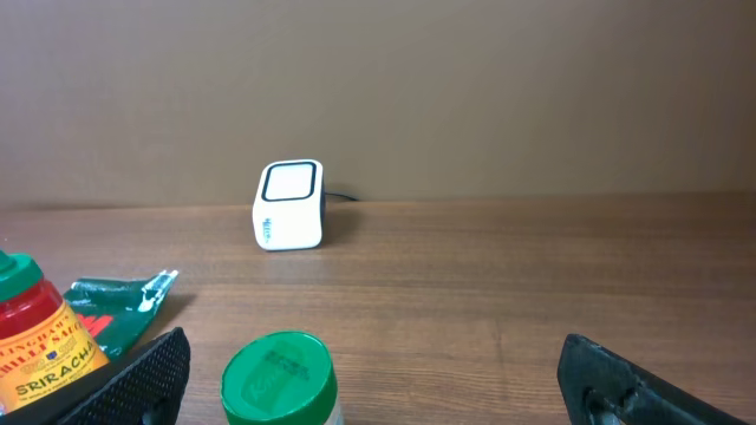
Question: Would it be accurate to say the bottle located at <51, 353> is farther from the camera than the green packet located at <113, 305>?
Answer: no

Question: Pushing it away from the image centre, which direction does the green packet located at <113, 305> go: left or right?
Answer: left

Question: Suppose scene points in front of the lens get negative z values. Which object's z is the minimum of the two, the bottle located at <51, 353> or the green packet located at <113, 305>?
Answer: the green packet

